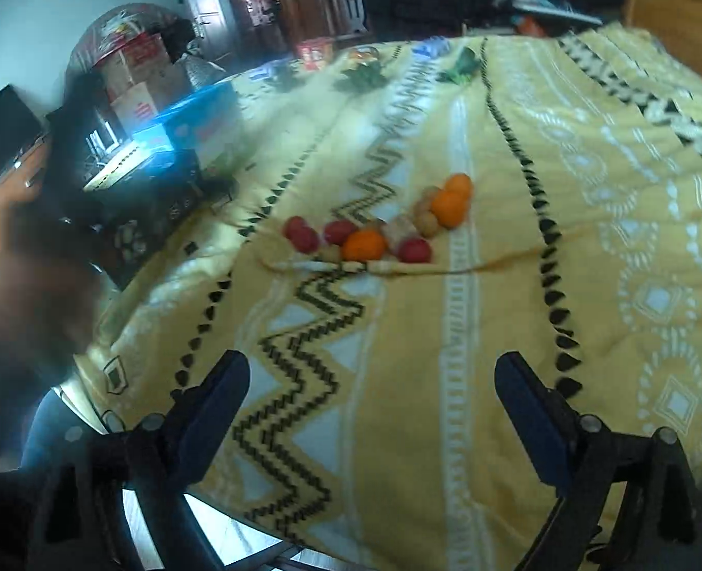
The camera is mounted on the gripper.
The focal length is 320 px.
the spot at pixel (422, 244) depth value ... 273 millimetres
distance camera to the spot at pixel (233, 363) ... 98 millimetres
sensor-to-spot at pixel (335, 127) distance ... 514 millimetres
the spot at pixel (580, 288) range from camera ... 207 millimetres
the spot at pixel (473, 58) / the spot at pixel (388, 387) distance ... 766 millimetres
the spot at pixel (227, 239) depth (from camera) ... 357 millimetres
